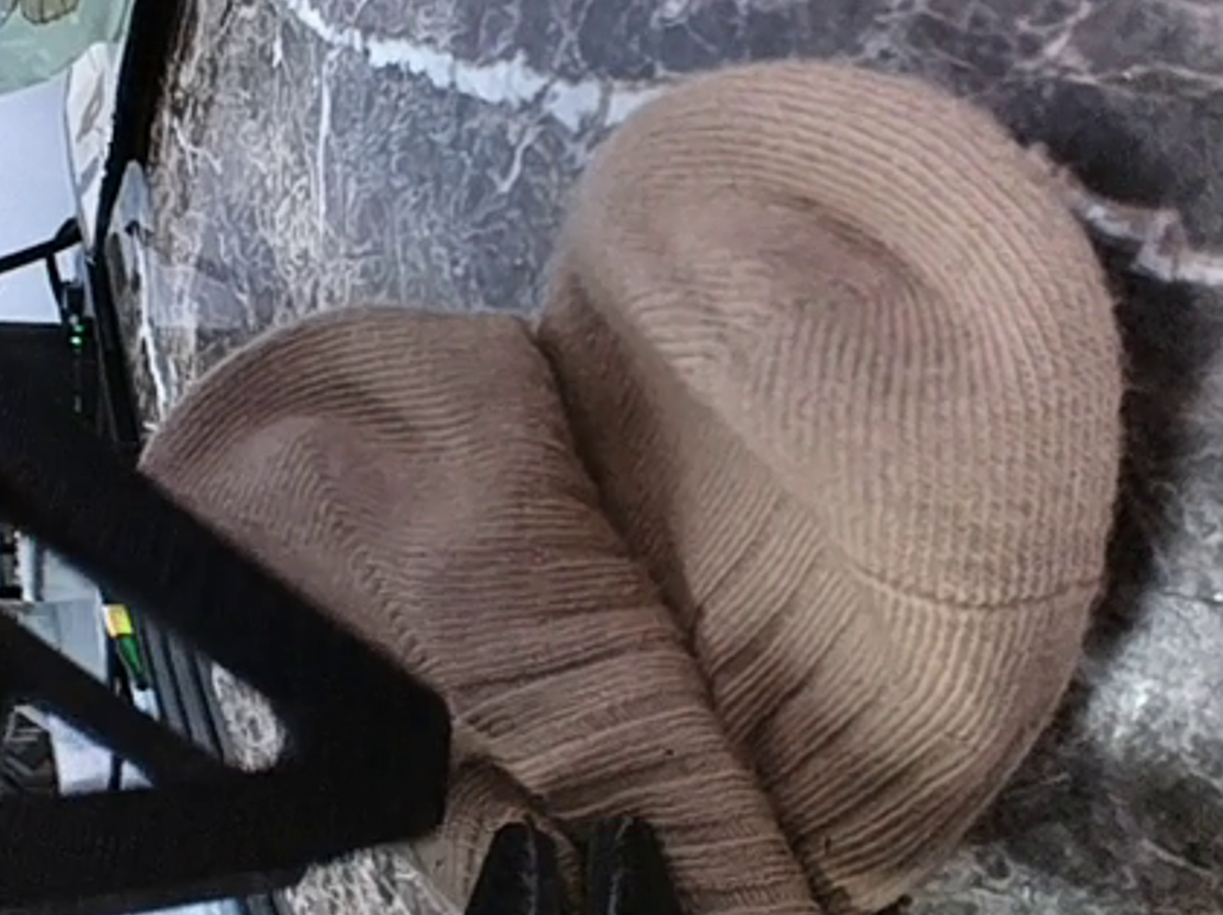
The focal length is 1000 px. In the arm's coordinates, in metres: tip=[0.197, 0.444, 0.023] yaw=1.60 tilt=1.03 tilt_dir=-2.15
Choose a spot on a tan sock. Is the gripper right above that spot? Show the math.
Tan sock: pixel (832, 503)
Going straight down, the gripper lands at: (697, 825)
Offset right in the image ≈ 0.028 m
Offset up in the image ≈ 0.039 m
Image right, in the arm's axes = (cos(yaw), sin(yaw)) = (cos(1.60), sin(1.60)) = (-0.029, 1.000)
Image up, in the arm's axes = (-sin(yaw), cos(yaw)) = (-1.000, -0.029)
Move = offset right × image right + offset up × image up = 0.028 × (-0.029, 1.000) + 0.039 × (-1.000, -0.029) = (-0.040, 0.027) m
Target = tip + move = (0.197, 0.444) + (-0.040, 0.027) = (0.157, 0.471) m
Length of the move = √((-0.040)² + 0.027²) = 0.048 m
Lined up (within 0.02 m)? 0.048 ≥ 0.02, so no
